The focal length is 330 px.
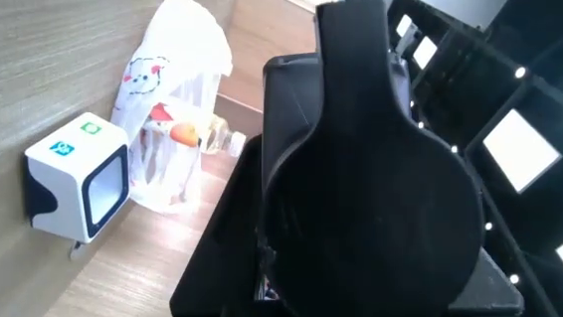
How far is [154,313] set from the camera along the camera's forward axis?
57.2cm

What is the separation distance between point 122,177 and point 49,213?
0.088 m

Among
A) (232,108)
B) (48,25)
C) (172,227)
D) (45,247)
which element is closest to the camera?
(48,25)

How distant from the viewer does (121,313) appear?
552 mm

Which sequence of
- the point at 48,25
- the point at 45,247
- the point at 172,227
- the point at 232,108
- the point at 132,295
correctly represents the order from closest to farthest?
the point at 48,25 → the point at 45,247 → the point at 132,295 → the point at 172,227 → the point at 232,108

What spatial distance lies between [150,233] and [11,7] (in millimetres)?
539

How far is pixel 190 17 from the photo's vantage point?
453 millimetres

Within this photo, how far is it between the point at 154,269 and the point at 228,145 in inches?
12.35

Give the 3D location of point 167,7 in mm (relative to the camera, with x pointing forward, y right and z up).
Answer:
(426, -148, 198)

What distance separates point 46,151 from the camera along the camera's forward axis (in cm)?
31.9

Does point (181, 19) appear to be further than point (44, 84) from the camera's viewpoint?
Yes

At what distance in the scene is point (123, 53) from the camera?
424mm

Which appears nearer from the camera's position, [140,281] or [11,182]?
[11,182]

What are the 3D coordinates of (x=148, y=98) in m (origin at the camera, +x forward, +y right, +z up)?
(0.431, -0.174, 0.079)

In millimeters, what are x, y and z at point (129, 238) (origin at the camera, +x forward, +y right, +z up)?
(670, -311, -166)

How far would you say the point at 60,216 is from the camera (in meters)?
0.352

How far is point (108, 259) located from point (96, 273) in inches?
1.33

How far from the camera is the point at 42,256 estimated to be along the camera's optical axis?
43.5cm

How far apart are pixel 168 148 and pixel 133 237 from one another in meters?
0.202

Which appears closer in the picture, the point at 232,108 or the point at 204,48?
the point at 204,48

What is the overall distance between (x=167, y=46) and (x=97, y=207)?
22.7 cm

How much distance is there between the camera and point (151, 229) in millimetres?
710

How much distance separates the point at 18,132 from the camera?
29.9 cm
